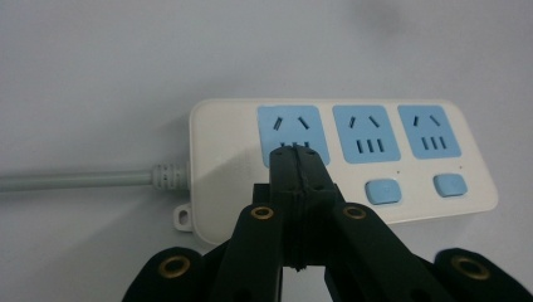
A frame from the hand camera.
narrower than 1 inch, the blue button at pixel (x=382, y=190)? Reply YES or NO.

YES.

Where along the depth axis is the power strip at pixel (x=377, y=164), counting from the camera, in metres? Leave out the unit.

0.142

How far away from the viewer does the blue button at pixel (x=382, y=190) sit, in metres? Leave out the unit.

0.135

